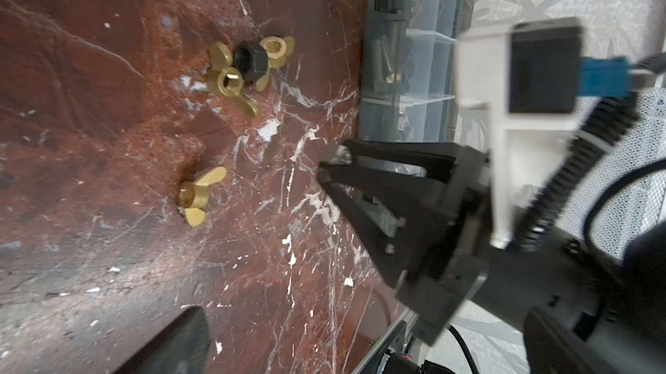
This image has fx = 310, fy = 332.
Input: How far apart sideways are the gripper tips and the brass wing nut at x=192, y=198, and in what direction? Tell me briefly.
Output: Maybe 10.2 cm to the left.
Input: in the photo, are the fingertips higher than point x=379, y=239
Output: No.
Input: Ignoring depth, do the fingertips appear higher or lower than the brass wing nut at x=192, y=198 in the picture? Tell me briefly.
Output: In the picture, the fingertips appear lower than the brass wing nut at x=192, y=198.
